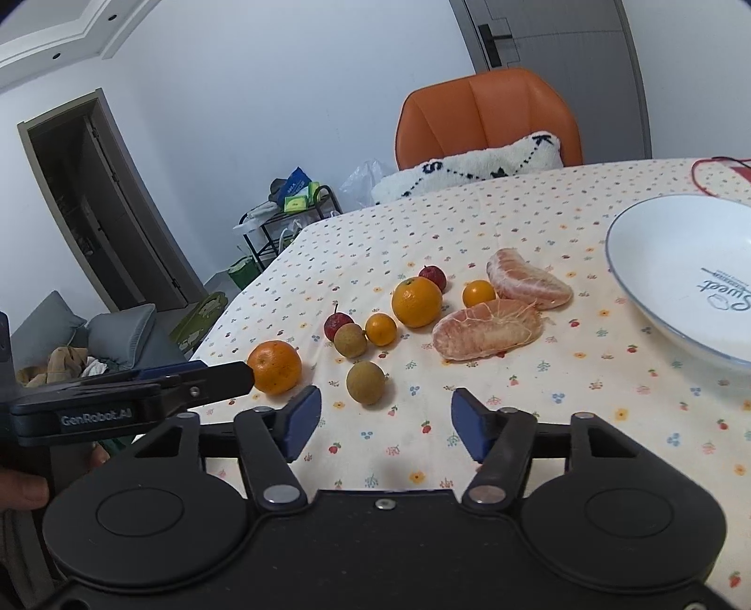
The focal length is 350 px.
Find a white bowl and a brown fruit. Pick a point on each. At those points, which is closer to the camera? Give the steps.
White bowl: at (679, 253), depth ≈ 21.3 cm
Brown fruit: at (350, 341), depth ≈ 26.4 cm
Comparison: 21.3 < 26.4
Closer: white bowl
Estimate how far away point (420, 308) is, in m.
0.260
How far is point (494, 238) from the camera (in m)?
0.347
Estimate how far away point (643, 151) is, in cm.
138.7
